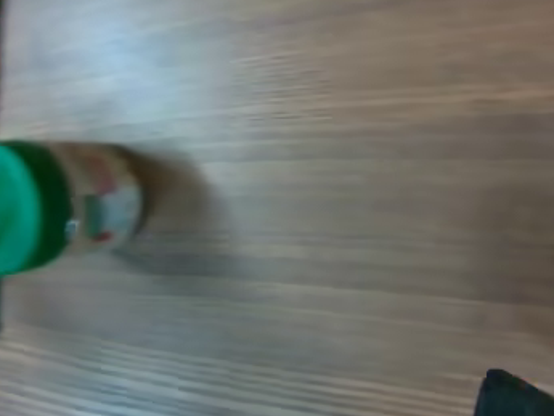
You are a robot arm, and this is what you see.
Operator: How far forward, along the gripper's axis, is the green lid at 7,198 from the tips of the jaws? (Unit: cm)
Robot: 14.7
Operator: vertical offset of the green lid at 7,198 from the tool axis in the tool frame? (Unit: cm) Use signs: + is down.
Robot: 2.7
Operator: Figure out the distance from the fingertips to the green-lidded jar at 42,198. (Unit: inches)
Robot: 6.6
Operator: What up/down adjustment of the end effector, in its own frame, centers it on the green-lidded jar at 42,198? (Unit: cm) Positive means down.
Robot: 2.5
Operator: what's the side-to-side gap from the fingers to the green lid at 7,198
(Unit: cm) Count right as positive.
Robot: -10.2
